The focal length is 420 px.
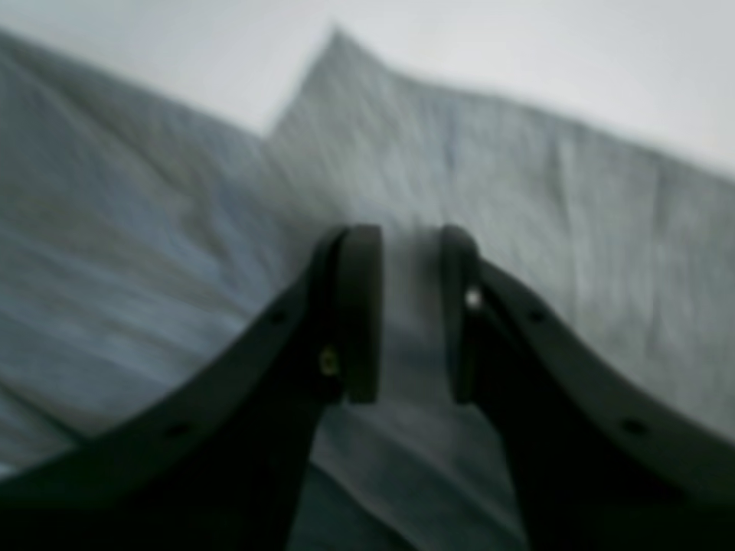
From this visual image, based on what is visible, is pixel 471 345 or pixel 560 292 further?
pixel 560 292

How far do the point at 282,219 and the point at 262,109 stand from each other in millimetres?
34

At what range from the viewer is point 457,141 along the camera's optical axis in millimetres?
125

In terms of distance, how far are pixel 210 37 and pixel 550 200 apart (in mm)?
116

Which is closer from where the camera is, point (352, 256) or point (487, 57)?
point (352, 256)

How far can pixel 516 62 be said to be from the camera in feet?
0.397

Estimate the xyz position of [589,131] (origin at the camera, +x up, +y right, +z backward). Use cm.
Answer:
(4.3, 6.6, -11.8)

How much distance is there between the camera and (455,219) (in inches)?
4.93

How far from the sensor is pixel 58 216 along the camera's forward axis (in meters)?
0.143

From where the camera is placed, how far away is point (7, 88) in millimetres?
144

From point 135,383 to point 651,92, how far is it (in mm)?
182

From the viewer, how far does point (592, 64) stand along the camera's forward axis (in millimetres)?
118

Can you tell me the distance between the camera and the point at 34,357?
0.477 ft

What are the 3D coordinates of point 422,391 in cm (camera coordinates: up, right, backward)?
(-3.2, 1.6, -11.7)

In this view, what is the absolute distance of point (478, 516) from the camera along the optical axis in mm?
113

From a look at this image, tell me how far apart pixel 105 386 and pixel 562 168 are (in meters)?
0.158

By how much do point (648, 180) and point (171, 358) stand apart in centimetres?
15.6

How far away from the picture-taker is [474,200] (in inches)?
4.90

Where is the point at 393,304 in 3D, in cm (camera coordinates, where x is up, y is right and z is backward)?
(-0.8, 0.8, -12.0)

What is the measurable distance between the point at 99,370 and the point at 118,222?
48mm

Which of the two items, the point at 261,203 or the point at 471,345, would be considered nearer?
the point at 471,345
